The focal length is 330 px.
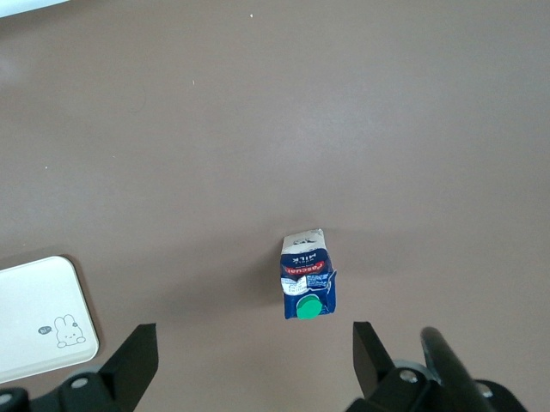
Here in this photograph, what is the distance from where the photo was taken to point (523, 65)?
583 mm

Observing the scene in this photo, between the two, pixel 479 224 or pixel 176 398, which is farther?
pixel 176 398

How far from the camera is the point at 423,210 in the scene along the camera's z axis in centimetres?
61.6

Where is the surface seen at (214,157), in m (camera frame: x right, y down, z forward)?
(-0.116, -0.093, 0.619)

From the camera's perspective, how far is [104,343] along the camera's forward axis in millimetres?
664

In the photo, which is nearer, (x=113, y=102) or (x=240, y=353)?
(x=113, y=102)

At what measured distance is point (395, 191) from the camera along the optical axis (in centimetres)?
61.4

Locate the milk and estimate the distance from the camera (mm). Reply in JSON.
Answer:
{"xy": [307, 283], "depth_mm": 432}

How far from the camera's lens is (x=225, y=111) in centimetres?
60.9

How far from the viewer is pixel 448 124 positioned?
59.8cm

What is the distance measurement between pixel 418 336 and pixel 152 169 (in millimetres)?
602

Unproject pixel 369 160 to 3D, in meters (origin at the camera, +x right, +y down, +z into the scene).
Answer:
(0.169, -0.087, 0.610)

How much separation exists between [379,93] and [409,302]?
0.396 m

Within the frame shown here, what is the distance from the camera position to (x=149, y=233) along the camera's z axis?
638 mm

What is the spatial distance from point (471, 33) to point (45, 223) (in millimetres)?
866

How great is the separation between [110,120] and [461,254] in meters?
0.705

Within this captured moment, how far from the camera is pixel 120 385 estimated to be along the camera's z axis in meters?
0.116
